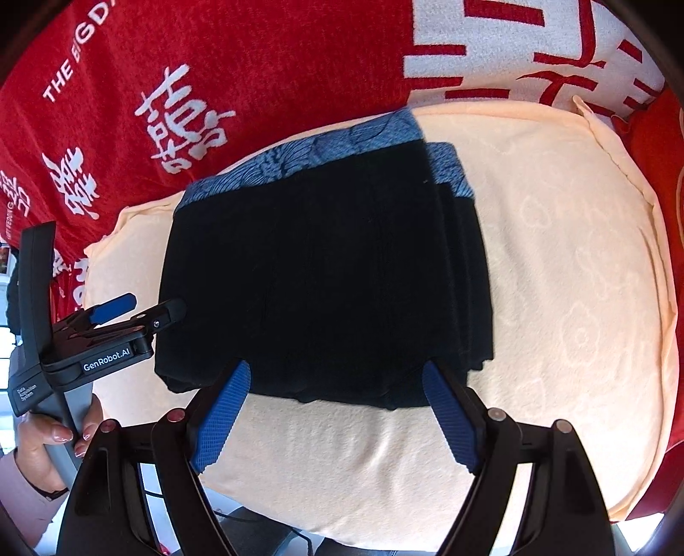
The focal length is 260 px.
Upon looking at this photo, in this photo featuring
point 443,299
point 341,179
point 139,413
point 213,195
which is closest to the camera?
point 443,299

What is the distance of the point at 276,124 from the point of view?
0.241m

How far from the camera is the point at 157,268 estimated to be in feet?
1.168

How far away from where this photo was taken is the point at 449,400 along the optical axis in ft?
0.274

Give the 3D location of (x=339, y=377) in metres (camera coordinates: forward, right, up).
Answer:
(0.138, 0.002, -0.047)

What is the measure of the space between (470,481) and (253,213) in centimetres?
27.9

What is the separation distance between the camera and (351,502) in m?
0.182

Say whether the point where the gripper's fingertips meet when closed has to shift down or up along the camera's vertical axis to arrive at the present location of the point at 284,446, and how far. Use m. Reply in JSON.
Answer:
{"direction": "down", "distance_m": 0.110}

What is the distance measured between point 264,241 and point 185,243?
0.091m

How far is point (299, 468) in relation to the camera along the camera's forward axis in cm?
20.5

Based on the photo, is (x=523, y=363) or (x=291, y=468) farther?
(x=291, y=468)

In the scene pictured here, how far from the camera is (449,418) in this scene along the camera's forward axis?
0.267 ft

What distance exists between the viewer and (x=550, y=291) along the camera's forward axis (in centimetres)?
15.3

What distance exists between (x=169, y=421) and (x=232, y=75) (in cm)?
27.0

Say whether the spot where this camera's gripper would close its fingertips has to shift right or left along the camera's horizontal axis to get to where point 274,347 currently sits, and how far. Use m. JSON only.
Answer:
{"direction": "left", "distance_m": 0.039}

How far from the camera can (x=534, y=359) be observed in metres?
0.151

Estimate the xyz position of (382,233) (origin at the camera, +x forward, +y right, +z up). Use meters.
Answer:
(0.146, 0.027, 0.032)

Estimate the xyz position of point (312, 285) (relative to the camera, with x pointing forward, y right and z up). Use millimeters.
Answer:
(158, -13, 3)

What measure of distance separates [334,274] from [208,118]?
0.777ft

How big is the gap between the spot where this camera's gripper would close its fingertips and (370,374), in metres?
0.020

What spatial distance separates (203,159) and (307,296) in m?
0.265

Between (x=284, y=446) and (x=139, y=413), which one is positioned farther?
(x=139, y=413)

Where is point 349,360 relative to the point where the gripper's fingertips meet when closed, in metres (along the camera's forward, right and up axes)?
(0.009, 0.007, -0.002)

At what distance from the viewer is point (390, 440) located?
0.586 ft

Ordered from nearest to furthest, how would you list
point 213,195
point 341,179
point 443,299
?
point 443,299, point 341,179, point 213,195

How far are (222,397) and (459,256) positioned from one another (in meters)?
0.136

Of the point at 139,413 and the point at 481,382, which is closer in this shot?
the point at 481,382
